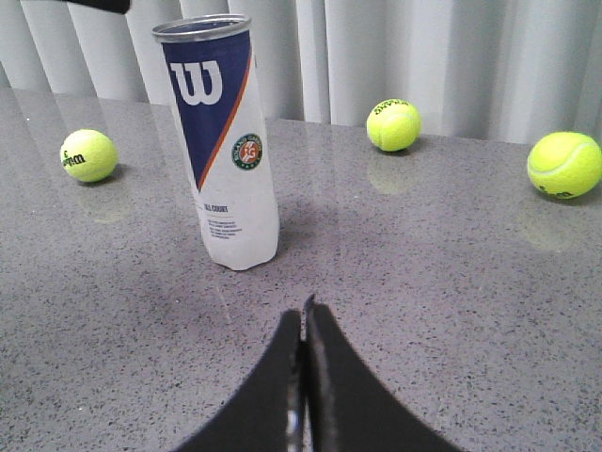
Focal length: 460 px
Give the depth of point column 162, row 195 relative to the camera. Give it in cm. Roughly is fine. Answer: 57 centimeters
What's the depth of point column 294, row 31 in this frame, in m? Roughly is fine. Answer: 0.69 meters
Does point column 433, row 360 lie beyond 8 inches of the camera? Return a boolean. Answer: true
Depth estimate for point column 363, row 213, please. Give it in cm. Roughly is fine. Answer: 49 centimeters
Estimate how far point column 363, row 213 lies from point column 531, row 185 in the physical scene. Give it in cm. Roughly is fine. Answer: 19 centimeters
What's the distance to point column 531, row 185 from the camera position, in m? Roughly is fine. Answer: 0.51 meters
